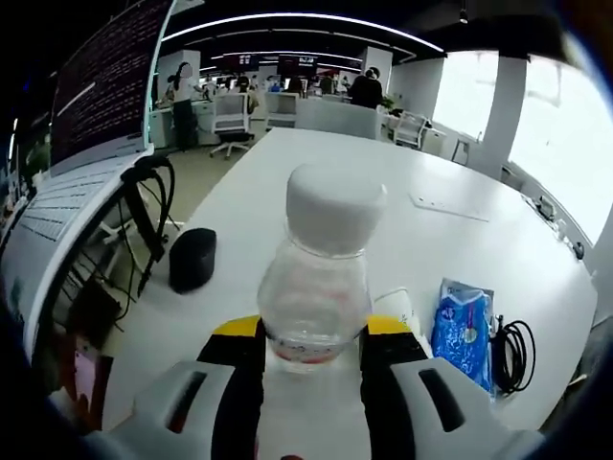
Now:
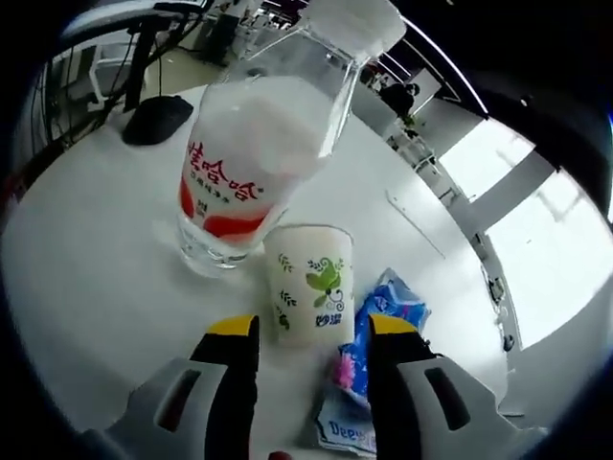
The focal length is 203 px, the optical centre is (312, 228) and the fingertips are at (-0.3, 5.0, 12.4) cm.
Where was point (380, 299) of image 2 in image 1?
[447, 310]
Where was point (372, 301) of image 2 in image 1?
[440, 316]
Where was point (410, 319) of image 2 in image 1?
[477, 313]
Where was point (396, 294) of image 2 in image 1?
[458, 299]
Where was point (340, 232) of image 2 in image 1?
[395, 294]
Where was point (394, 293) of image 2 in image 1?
[456, 299]
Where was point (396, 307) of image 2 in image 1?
[461, 309]
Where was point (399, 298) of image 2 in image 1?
[462, 300]
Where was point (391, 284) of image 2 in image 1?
[451, 293]
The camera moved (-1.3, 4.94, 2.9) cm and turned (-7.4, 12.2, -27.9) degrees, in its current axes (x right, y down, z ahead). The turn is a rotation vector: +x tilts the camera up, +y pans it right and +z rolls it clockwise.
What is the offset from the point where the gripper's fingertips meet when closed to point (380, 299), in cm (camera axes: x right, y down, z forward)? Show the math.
Same point in image 1: (447, 310)
Lens distortion: too large to triangulate
Depth ≈ 19.5 cm
Right of the camera ≈ 7.1 cm
Down from the camera ≈ 7.4 cm
Offset = (right, down, depth) - fingertips = (7.1, 7.4, 19.5) - (-0.3, 5.0, 12.4) = (7.4, 2.4, 7.1) cm
Between the fingers? no
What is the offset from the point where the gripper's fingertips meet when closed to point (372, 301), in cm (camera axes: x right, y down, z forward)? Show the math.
Same point in image 1: (440, 316)
Lens distortion: too large to triangulate
Depth ≈ 19.0 cm
Right of the camera ≈ 6.0 cm
Down from the camera ≈ 7.4 cm
Offset = (right, down, depth) - fingertips = (6.0, 7.4, 19.0) - (-0.3, 5.0, 12.4) = (6.3, 2.4, 6.6) cm
Between the fingers? no
